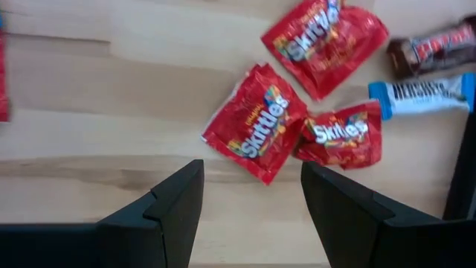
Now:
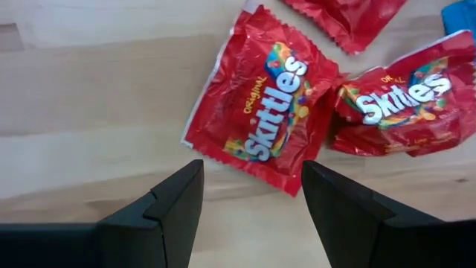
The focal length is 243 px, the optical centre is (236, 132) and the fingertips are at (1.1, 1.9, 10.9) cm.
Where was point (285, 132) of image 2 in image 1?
[269, 140]
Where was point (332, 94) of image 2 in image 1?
[300, 122]
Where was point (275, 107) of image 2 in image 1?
[266, 124]
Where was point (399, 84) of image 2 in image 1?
[339, 123]
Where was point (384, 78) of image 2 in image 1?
[331, 118]
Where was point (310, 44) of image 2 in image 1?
[292, 90]
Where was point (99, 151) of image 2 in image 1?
[139, 134]
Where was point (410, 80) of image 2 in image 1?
[346, 122]
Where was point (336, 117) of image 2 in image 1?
[301, 136]
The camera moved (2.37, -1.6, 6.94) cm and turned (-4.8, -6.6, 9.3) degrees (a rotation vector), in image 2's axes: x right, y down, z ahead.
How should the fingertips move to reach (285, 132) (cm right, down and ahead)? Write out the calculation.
In image 1: (269, 140)
Lens distortion: small
Without the rotation = (269, 140) rotated by (4.8, 6.6, -9.3) degrees = (297, 112)
Parallax in y = 112 − 132 = -20 px
Pixels from centre = 112 − 132 = -20 px
Depth = (focal length × move down − pixels from centre × move ahead) / parallax = (243 × (-1.6) − (-20) × 6.94) / (-20) = (-388.8 − (-138.8)) / (-20) = -250 / (-20) = 12.5 cm
Right of the camera = (x − centre x) × depth / focal length = (285 − 236) × 12.5 / 243 = 2.5 cm
Down from the camera = (y − centre y) × depth / focal length = (132 − 132) × 12.5 / 243 = 0.0 cm
From the fingertips = (right, down, depth) − fingertips = (2.5, 0.0, 12.5) − (1.1, 1.9, 10.9) = (1.4, -1.9, 1.6) cm
Is that point where the fingertips would close? no
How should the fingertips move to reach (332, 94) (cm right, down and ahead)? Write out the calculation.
In image 1: (300, 122)
Lens distortion: small
Without the rotation = (300, 122) rotated by (4.8, 6.6, -9.3) degrees = (327, 88)
Parallax in y = 88 − 94 = -6 px, too small to triangulate
Depth ≈ 12.2 cm
Right of the camera = (x − centre x) × depth / focal length = (332 − 236) × 12.2 / 243 = 4.8 cm
Down from the camera = (y − centre y) × depth / focal length = (94 − 132) × 12.2 / 243 = -1.9 cm
From the fingertips = (right, down, depth) − fingertips = (4.8, -1.9, 12.2) − (1.1, 1.9, 10.9) = (3.7, -3.8, 1.3) cm
Is that point where the fingertips would close? no
